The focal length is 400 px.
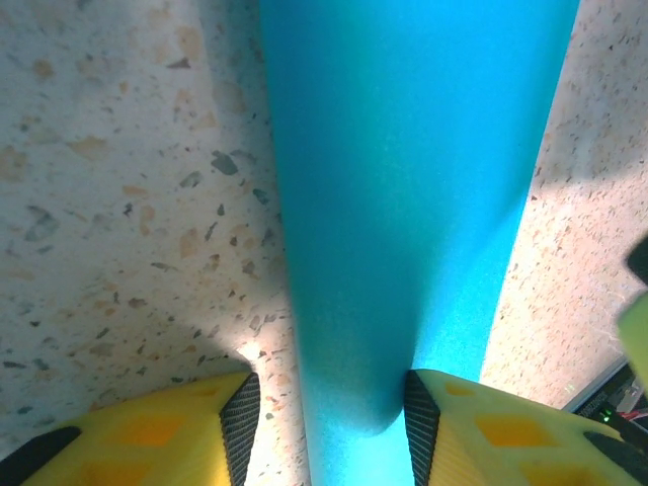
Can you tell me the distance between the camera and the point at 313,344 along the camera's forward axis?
0.089 metres

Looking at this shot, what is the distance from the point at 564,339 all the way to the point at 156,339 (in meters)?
0.238

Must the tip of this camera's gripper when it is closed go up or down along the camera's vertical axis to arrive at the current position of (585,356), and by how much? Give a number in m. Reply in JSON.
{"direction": "down", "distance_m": 0.049}

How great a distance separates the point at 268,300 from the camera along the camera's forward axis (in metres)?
0.083

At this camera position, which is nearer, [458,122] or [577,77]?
[458,122]

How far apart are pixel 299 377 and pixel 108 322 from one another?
0.050 meters

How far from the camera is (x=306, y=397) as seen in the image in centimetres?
10.0

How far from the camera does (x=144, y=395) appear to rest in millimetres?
73

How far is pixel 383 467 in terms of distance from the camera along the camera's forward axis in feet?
0.389

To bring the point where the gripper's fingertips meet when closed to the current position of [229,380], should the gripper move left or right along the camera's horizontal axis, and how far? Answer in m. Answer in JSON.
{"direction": "left", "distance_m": 0.021}

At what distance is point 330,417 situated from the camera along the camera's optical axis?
10.3cm

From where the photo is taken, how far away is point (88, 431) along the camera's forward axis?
62 millimetres

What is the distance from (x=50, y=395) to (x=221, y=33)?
64 millimetres

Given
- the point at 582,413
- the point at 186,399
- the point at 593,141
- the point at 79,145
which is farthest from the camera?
the point at 582,413

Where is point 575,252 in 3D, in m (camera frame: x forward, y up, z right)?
(0.177, -0.005, 0.114)

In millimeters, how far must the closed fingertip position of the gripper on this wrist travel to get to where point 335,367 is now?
5

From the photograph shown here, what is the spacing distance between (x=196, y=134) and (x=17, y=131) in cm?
2.2

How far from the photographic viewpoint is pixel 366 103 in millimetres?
62

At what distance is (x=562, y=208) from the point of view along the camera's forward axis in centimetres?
14.8

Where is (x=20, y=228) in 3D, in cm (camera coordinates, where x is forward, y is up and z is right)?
(5.2, 0.2, -4.1)

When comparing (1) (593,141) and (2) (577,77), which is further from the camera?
(1) (593,141)

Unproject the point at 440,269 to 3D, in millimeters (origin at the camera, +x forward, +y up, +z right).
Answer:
(87, -6, 26)

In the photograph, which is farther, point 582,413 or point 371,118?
point 582,413

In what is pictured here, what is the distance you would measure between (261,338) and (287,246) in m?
0.024

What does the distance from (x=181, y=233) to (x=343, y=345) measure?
4.4 cm

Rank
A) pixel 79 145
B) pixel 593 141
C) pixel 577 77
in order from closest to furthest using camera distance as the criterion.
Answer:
pixel 79 145 → pixel 577 77 → pixel 593 141

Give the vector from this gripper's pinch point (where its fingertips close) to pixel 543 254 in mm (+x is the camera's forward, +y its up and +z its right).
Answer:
(64, 29, 86)
